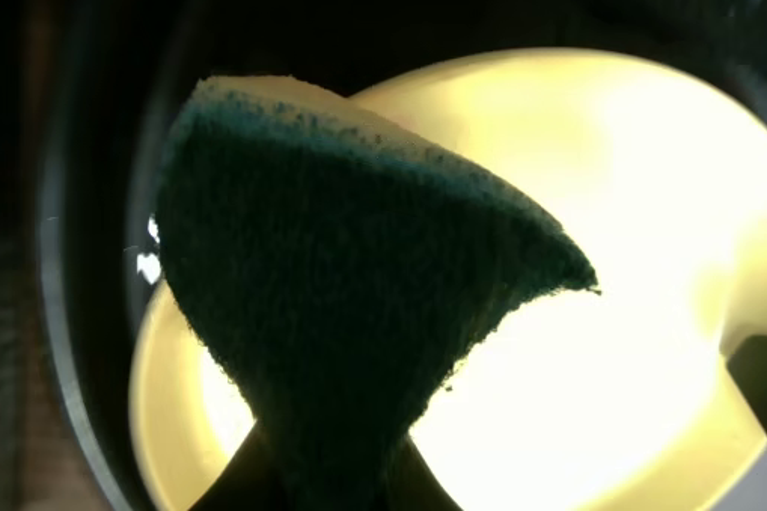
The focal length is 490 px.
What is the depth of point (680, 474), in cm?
16.3
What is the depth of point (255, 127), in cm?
6.5
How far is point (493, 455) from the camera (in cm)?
16.3
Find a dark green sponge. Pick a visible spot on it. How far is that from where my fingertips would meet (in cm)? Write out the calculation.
Where the fingertips would meet: at (321, 413), depth ≈ 9.5 cm
Dark green sponge: at (356, 252), depth ≈ 6.2 cm
Forward = object depth − fingertip depth = 6.2 − 9.5 = -3.3 cm
Right of the fingertips ≈ 0.5 cm
Down from the fingertips ≈ -3.2 cm
Straight-line distance = √(forward² + right² + down²) = √((-3.3)² + 0.5² + (-3.2)²) = 4.6 cm
